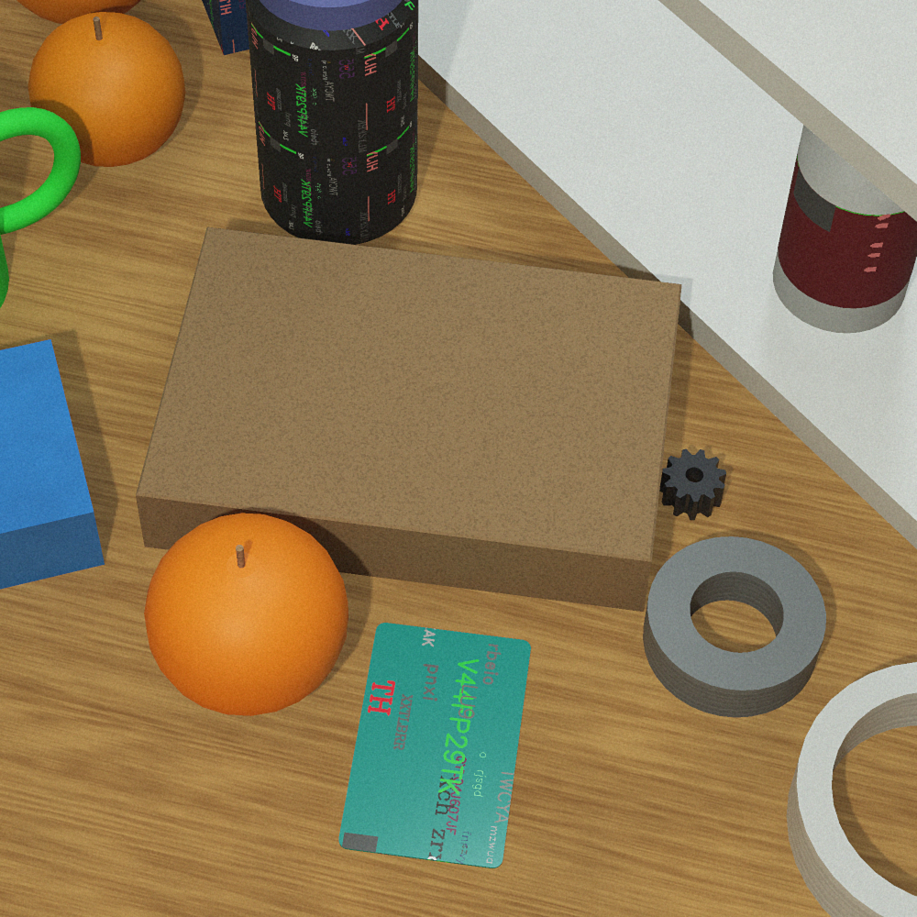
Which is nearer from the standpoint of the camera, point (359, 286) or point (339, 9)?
point (339, 9)

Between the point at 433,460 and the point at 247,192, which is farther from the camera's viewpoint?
the point at 247,192

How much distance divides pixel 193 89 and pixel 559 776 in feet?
1.120

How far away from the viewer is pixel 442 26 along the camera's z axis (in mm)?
940

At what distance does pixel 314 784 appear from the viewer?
0.759 metres

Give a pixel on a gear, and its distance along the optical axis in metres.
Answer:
(692, 484), 0.815 metres

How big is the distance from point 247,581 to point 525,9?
12.82 inches

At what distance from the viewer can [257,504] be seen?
30.71 inches

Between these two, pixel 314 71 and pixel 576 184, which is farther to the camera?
pixel 576 184

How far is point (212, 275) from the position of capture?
83.7cm

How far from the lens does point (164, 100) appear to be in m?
0.881

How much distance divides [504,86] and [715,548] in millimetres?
233

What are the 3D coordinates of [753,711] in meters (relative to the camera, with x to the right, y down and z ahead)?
(0.100, 0.085, 0.773)

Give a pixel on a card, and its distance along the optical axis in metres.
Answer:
[436, 745], 0.767 metres

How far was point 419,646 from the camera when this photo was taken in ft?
2.586

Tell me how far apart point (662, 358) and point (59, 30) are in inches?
10.59

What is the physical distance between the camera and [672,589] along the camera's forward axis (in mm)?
782

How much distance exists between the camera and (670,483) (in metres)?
0.815

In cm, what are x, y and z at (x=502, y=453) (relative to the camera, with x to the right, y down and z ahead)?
(1.5, -0.2, 79.4)
